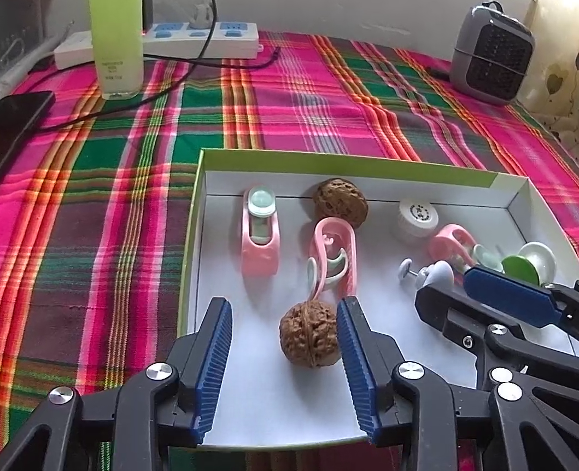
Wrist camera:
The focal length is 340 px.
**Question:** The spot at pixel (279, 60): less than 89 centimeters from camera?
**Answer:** yes

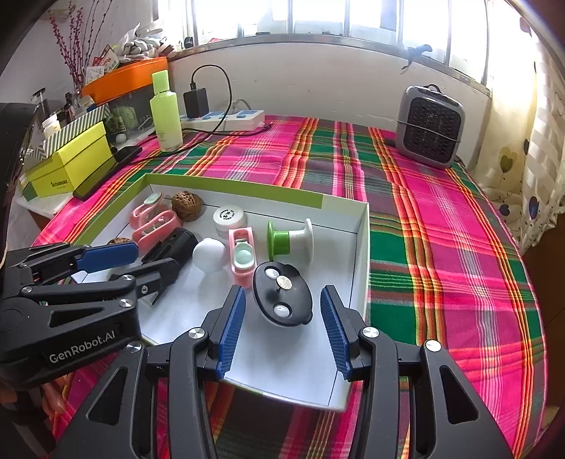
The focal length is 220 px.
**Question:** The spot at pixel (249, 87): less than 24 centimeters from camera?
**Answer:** no

